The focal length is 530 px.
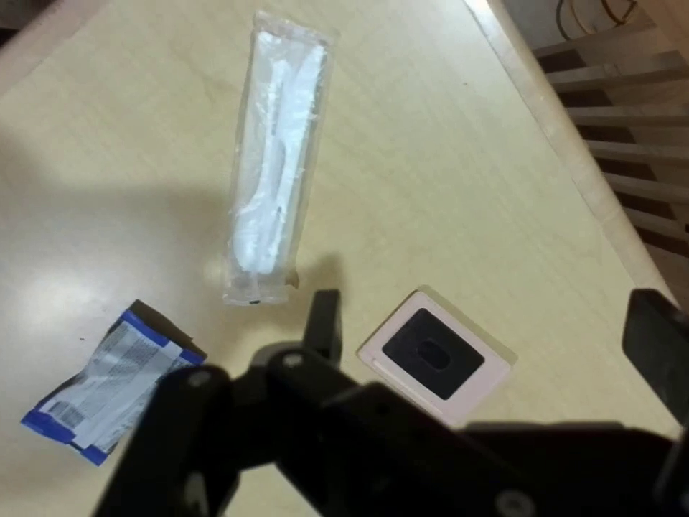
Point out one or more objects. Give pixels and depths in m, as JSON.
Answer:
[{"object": "blue-white packet", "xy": [120, 384], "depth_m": 0.429}]

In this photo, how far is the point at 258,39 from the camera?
0.361 meters

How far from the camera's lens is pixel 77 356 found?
1.453ft

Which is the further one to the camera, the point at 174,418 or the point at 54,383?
the point at 54,383

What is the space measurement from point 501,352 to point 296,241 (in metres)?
0.199

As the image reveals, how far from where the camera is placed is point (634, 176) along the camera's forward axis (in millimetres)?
507

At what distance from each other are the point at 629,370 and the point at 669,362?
0.373 m

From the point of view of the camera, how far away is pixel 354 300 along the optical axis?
0.428 meters

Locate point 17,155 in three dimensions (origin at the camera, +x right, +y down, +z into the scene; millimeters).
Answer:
(-227, -72, 388)

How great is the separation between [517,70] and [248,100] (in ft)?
0.629

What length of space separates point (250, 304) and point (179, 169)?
0.383 feet

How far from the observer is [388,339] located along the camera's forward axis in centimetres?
43.3

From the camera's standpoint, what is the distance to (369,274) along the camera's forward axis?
42.1cm

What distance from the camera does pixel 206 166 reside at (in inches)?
15.42

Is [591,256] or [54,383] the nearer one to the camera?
[591,256]

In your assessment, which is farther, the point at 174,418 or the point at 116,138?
the point at 116,138

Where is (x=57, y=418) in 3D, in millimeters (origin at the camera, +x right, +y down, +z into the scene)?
(-230, 129, 447)

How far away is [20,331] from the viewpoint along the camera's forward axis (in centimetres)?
43.5
